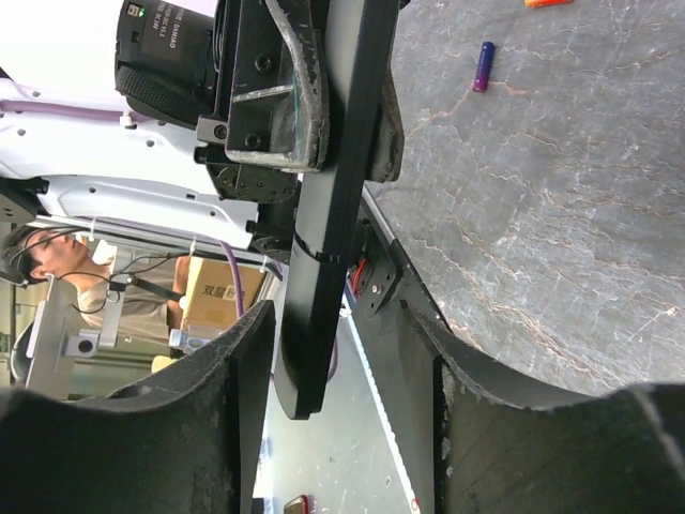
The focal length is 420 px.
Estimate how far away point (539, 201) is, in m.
0.291
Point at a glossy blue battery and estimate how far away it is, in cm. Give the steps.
Pixel: (488, 47)
Edge pixels: (479, 91), (490, 42)
Span in the image = √((490 - 479)² + (91 - 42)²) = 50 px
Real span ≈ 4.4 cm
Distance from the camera = focal length · real span / span in the image = 420 · 4.4 / 50 = 37.0 cm
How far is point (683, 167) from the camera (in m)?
0.212
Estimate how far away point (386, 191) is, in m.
0.505
